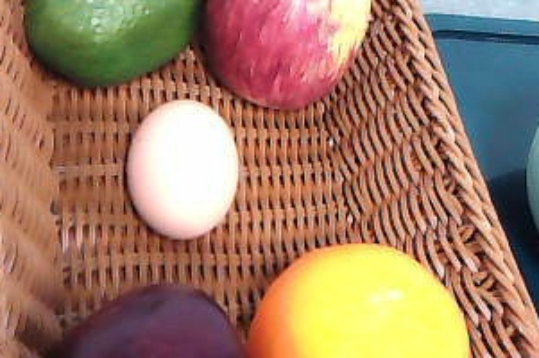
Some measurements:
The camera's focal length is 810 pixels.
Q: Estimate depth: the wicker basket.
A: Roughly 0.364 m.
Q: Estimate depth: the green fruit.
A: Roughly 0.322 m.
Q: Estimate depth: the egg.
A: Roughly 0.309 m.
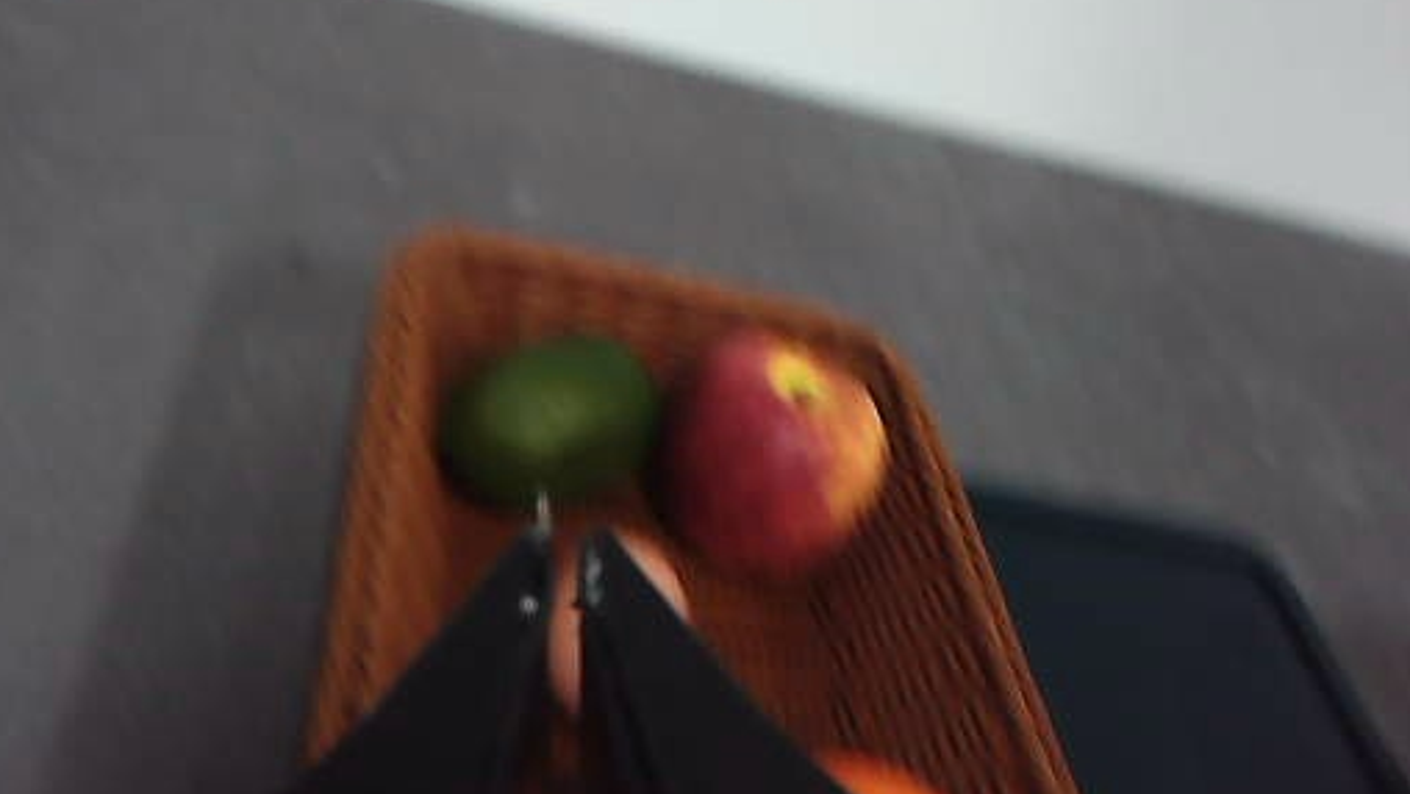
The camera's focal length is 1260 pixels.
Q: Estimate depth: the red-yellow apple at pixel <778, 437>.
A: Roughly 0.391 m.
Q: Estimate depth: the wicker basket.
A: Roughly 0.393 m.
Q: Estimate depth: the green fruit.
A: Roughly 0.392 m.
